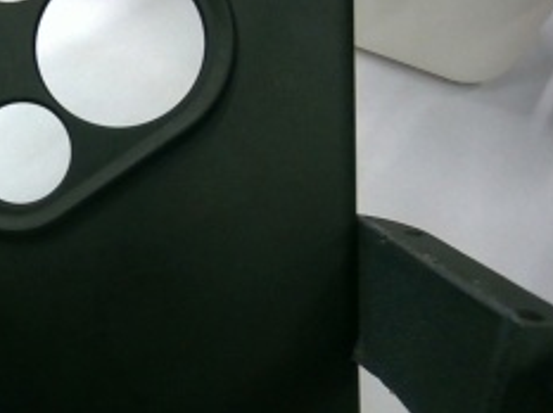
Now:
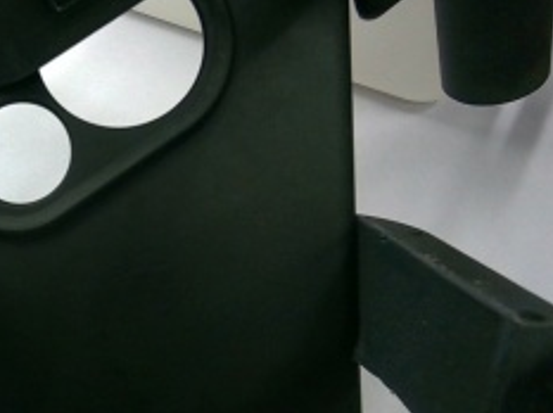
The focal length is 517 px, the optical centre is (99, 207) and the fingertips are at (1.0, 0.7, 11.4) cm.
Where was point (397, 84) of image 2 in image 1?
[442, 65]
